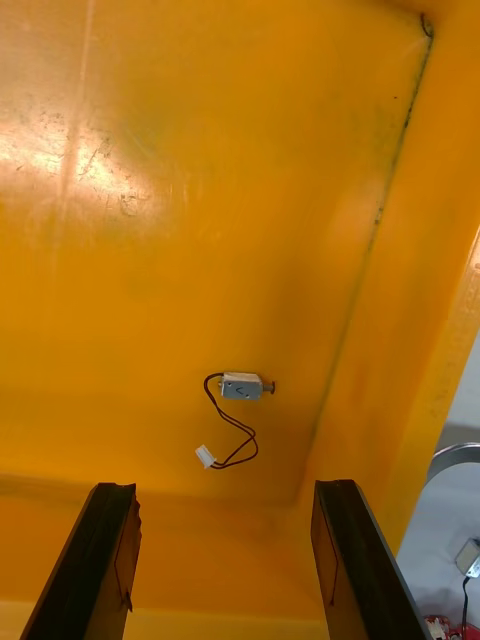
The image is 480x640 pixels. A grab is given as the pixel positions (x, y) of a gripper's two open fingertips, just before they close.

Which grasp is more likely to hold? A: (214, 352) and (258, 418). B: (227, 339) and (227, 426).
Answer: B

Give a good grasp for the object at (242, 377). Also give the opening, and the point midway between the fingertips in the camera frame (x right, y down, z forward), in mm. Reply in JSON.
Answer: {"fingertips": [[235, 412], [242, 353]], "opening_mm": 34, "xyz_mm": [4, 39, 209]}

